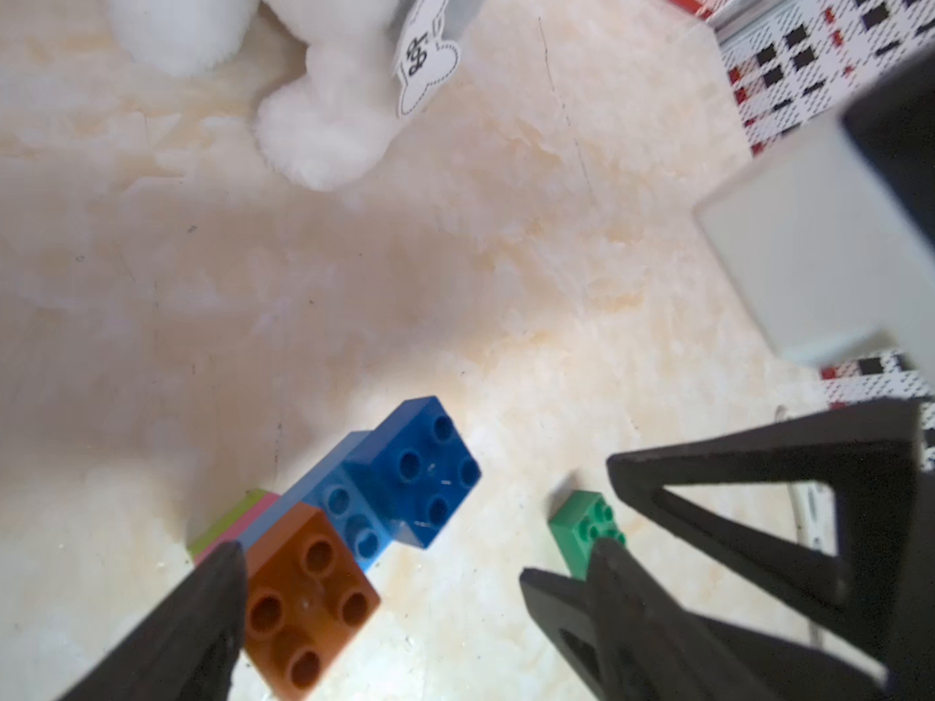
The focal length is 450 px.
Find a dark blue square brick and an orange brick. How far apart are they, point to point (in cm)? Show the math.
Dark blue square brick: pixel (415, 470), depth ≈ 13.3 cm
Orange brick: pixel (312, 598), depth ≈ 11.4 cm
Gap across the image ≈ 3.5 cm
Depth gap = 13.3 − 11.4 = 1.9 cm
Distance = √(gap across the image² + depth gap²) = √(3.5² + 1.9²) = 4.0 cm
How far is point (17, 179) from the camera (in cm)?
16.5
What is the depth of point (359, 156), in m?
0.211
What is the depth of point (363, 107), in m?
0.191
